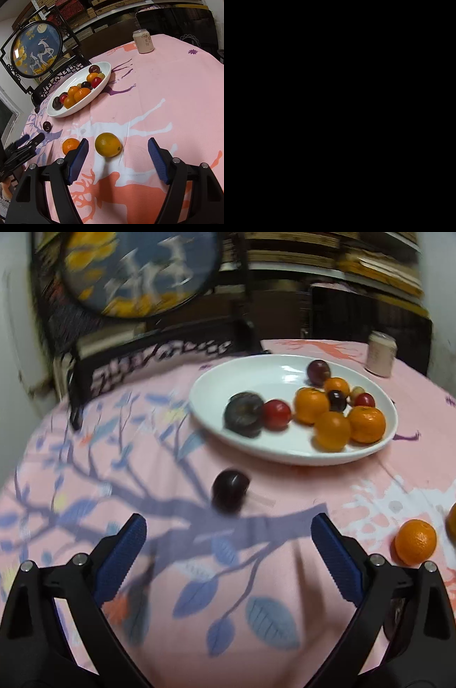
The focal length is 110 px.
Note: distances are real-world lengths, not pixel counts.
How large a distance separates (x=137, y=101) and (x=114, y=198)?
17.0 cm

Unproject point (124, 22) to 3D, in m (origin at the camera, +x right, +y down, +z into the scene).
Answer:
(0.103, -0.907, 0.790)

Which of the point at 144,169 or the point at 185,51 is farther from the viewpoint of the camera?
the point at 185,51

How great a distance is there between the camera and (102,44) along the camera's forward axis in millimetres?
983

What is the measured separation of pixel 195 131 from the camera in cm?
11.0

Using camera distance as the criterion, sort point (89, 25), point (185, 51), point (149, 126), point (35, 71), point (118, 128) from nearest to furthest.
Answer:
point (149, 126)
point (118, 128)
point (185, 51)
point (35, 71)
point (89, 25)

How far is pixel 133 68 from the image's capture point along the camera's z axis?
0.29 meters

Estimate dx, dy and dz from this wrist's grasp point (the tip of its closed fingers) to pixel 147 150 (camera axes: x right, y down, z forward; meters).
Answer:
(0.038, 0.015, 0.004)

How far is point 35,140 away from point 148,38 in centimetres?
44.8

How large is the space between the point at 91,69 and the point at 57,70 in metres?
0.26

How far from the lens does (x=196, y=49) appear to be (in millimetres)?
209

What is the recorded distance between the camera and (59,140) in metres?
0.23

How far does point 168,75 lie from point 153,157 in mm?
188

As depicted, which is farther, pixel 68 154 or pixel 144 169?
pixel 144 169

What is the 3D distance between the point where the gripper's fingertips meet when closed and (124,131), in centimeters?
4.4

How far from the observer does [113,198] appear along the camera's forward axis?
0.11 meters

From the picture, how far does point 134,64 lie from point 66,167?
32.1cm

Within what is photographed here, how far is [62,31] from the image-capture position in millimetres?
363

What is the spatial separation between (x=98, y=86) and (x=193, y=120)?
19.9 cm

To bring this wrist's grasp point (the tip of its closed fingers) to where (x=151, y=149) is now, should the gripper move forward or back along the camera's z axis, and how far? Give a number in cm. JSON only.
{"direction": "back", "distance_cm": 2.5}

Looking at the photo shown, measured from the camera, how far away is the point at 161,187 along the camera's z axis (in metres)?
0.09

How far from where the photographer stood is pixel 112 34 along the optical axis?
896mm

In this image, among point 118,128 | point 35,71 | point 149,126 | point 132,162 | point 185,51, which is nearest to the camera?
point 132,162

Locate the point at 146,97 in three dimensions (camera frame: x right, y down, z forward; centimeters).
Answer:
(6.7, -2.8, 19.5)

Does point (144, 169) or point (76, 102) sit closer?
point (144, 169)

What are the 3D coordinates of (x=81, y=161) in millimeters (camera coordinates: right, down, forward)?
(-31, 49, 96)

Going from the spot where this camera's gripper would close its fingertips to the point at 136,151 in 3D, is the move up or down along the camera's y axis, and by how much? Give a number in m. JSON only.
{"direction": "down", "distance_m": 0.018}
